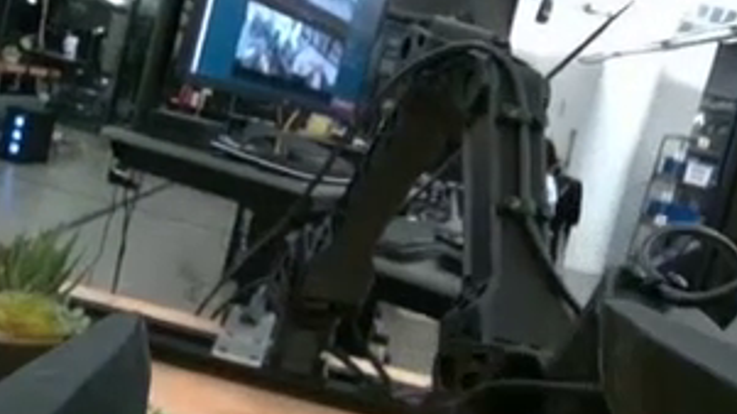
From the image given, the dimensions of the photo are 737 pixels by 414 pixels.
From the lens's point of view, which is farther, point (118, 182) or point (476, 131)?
point (118, 182)

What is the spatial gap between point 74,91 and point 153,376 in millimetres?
4837

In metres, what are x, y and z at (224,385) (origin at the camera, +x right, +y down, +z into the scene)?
(-0.134, 0.165, 0.724)

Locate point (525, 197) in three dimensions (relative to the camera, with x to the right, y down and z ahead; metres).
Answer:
(0.089, -0.006, 0.470)

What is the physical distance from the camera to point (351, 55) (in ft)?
5.900

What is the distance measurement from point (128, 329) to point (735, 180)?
76.2 cm

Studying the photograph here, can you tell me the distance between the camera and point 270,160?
1442 millimetres

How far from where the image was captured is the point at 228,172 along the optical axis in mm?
1335

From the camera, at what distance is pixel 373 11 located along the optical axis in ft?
6.031

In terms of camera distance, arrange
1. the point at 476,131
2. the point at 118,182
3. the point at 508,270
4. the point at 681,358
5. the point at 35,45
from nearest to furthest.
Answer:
the point at 681,358
the point at 508,270
the point at 476,131
the point at 118,182
the point at 35,45

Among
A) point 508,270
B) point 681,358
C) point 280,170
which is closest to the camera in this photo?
point 681,358

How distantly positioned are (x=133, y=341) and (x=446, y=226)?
1.386 m

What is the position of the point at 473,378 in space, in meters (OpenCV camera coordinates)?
(0.051, 0.085, 0.403)

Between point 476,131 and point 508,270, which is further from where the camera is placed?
point 476,131

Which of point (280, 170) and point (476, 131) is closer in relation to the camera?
point (476, 131)

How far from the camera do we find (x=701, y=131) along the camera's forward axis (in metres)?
4.967

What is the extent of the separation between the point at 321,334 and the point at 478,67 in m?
0.361

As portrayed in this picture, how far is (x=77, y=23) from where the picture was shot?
5.054 meters

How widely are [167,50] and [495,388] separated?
47.31 inches

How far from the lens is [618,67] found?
5085 millimetres

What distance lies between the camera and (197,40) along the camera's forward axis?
1330 millimetres

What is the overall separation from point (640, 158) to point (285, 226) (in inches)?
181.14

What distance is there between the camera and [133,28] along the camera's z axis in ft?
16.774
